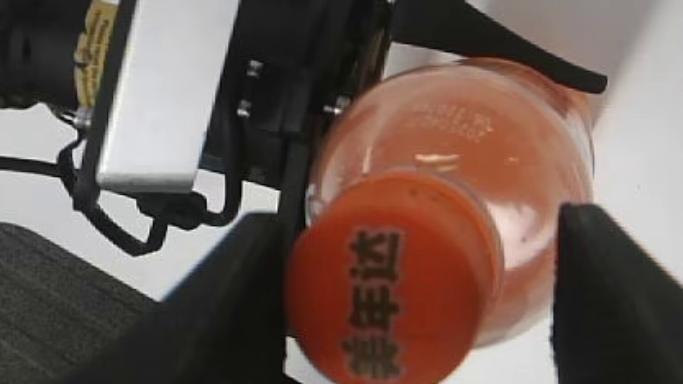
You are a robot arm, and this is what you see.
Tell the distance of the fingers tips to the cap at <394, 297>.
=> Approx. 1.1 cm.
